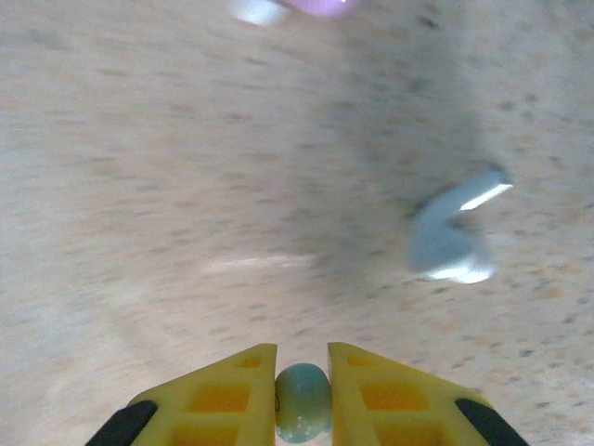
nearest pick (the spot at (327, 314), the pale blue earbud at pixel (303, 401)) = The pale blue earbud at pixel (303, 401)
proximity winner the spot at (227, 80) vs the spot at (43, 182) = The spot at (227, 80)
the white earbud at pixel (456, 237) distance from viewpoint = 9.6 cm
